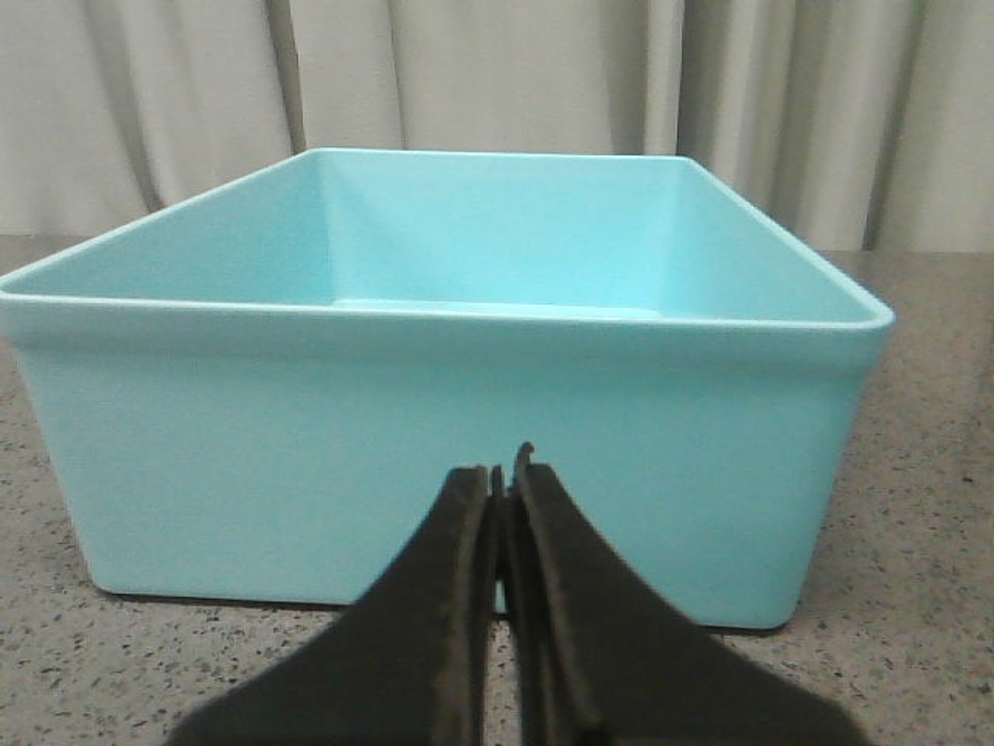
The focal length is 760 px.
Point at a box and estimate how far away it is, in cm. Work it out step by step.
Location: (264, 366)
Opposite edges: (17, 354), (857, 400)
Apparent size = sqrt((857 - 17)^2 + (400 - 354)^2) = 841 px
True size: about 22.0 cm
Depth = focal length * true size / apparent size = 760 * 22.0 / 841 = 19.9 cm
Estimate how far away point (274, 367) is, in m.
0.20
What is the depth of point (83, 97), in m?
0.65
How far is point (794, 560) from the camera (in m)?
0.22
